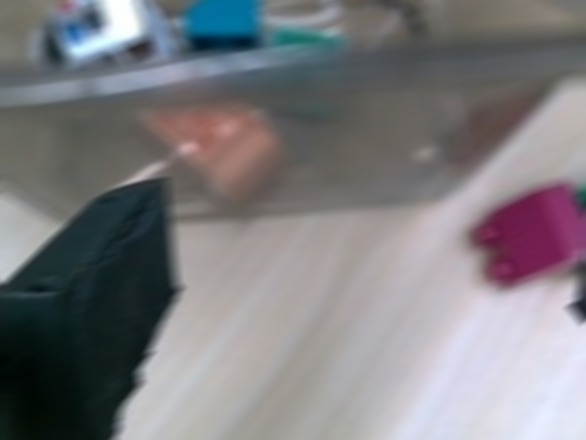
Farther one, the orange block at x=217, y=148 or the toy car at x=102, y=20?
The toy car.
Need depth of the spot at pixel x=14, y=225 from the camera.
25.8 cm.
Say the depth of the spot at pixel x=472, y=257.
24.6 cm.
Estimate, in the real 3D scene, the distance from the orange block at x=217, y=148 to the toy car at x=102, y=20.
10.0 cm.
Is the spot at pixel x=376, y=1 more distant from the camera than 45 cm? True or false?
False.
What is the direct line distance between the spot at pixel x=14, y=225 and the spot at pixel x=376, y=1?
20.4 cm.
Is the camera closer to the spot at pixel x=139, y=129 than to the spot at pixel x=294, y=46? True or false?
True.
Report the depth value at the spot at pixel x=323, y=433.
22.3 cm.
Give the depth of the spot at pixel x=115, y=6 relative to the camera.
24.4 cm.
